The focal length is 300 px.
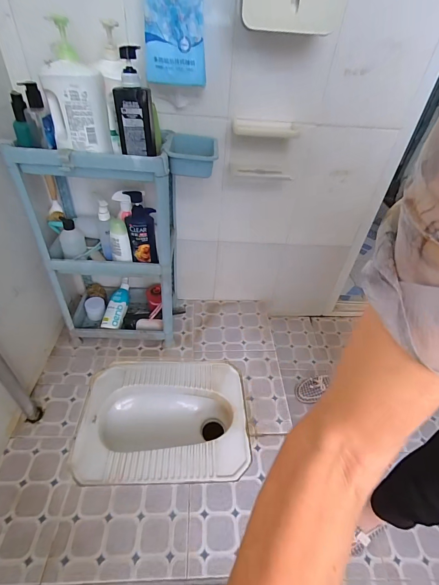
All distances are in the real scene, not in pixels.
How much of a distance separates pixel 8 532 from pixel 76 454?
19.6cm

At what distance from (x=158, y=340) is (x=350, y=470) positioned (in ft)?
3.128

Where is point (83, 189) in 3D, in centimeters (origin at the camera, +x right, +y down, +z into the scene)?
(-43.7, -33.0, 97.7)

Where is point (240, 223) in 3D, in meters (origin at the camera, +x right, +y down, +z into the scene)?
(0.073, -0.245, 1.080)

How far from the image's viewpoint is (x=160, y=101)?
2.650 feet

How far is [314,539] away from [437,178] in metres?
0.238

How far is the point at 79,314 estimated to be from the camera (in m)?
1.148

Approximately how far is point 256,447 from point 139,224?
2.313 feet

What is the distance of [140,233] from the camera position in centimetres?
85.2

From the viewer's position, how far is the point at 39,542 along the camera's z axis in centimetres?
68.9

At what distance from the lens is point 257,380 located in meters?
1.022

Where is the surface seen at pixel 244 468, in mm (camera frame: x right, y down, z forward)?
(67, 473, 816)

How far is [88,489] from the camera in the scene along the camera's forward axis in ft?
2.523

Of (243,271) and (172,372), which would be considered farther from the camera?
(243,271)

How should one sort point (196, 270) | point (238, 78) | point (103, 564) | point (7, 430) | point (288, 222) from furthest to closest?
point (196, 270) → point (288, 222) → point (7, 430) → point (238, 78) → point (103, 564)

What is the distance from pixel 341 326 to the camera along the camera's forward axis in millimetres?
1382

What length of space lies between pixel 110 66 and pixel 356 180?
0.759 meters

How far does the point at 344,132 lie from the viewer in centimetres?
88.8

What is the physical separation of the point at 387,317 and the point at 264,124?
836 mm

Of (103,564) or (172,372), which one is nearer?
(103,564)

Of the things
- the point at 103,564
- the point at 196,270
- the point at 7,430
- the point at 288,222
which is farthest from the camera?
the point at 196,270

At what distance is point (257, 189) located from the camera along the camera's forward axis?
994 millimetres

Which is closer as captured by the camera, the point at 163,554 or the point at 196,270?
the point at 163,554
